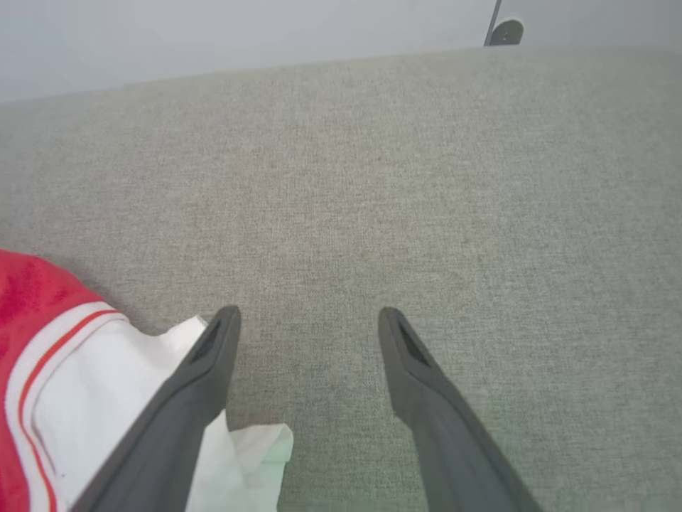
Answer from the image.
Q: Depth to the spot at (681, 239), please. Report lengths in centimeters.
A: 20 cm
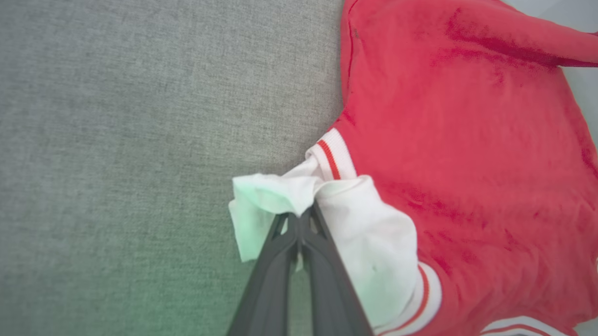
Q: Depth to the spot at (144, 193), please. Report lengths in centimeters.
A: 10 cm
